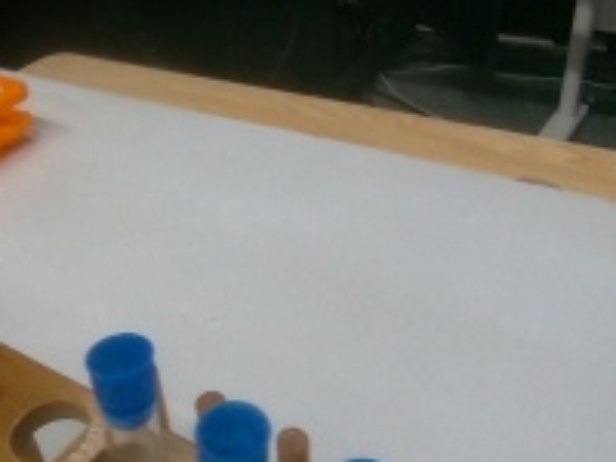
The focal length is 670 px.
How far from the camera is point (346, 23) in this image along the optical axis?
1882 mm

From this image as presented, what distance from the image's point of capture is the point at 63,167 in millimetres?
484

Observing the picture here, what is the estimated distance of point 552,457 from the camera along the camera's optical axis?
275 mm

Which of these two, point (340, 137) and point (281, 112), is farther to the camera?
point (281, 112)

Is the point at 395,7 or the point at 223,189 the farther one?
the point at 395,7

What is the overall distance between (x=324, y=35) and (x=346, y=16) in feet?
0.69

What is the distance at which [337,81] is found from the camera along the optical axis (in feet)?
6.13

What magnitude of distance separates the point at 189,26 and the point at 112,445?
1658mm

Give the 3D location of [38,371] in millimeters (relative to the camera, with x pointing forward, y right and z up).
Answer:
(206, -86, -45)

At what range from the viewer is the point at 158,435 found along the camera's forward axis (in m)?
0.17

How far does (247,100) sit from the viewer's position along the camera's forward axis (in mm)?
601

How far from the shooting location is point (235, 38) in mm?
1692

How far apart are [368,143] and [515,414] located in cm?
27.6

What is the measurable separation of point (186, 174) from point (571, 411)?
0.29 metres

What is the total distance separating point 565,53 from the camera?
214.9 cm

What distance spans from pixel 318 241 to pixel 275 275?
0.124ft

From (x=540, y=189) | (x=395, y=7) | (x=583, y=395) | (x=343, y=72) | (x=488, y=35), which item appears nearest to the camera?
(x=583, y=395)

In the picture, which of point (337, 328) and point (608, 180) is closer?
point (337, 328)

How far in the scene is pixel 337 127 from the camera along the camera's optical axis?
0.55 meters

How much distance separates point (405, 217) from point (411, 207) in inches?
0.42

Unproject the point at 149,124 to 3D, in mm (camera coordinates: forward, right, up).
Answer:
(532, -129, 86)

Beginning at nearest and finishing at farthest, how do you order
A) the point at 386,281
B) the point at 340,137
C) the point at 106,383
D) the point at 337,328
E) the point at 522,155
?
the point at 106,383
the point at 337,328
the point at 386,281
the point at 522,155
the point at 340,137

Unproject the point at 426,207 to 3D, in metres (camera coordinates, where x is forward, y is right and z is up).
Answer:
(0.419, 0.071, 0.014)
